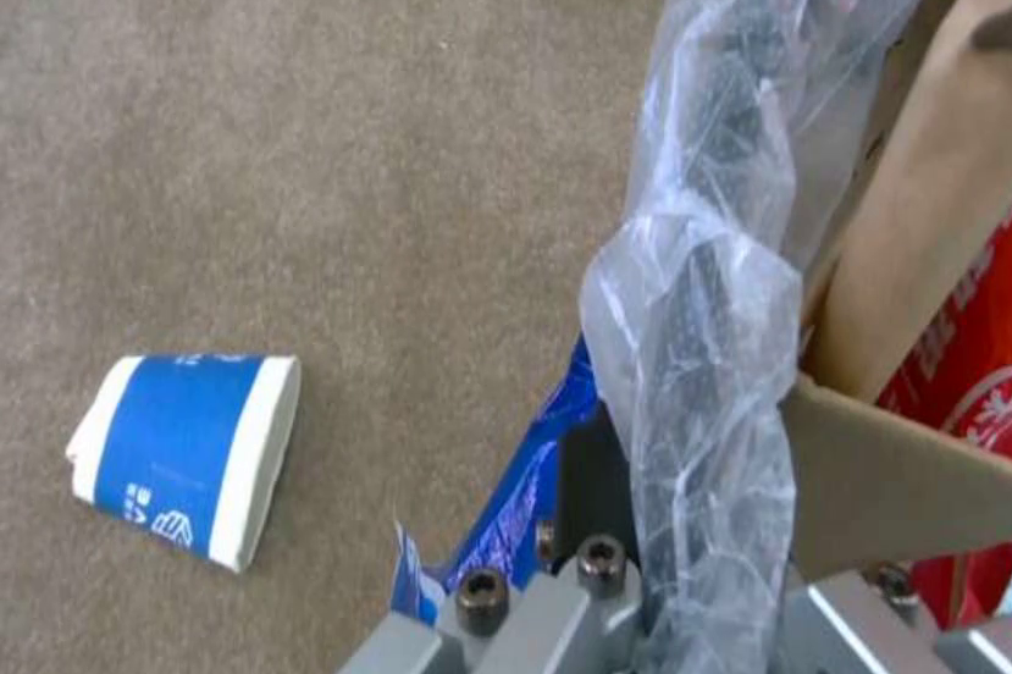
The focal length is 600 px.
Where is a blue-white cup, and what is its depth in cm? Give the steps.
Location: (183, 453)
Endpoints: (86, 412), (280, 469)
Size in pixels = √((280 - 86)² + (469 - 412)²) = 202 px
Actual size ≈ 12.3 cm
Depth = focal length × actual size / size in pixels = 600 × 12.3 / 202 = 36.5 cm
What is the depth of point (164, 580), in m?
0.37
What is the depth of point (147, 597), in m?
0.37
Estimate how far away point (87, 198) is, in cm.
44.7
